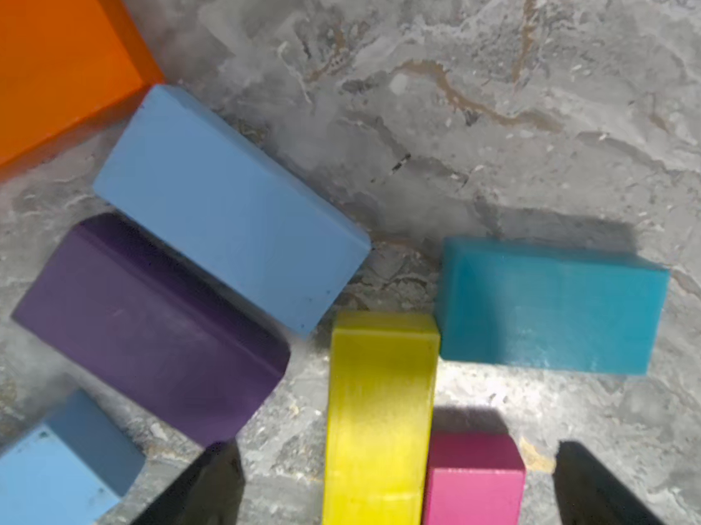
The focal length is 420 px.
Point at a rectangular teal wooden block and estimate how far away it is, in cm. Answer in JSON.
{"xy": [537, 307], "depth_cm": 11.0}
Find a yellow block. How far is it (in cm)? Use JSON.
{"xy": [382, 346], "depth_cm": 10.7}
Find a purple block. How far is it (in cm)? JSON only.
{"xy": [116, 304], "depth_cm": 10.0}
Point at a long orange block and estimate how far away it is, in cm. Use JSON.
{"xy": [37, 65], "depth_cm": 8.9}
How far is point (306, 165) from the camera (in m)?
0.112
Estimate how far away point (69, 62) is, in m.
0.090
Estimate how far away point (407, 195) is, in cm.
11.6
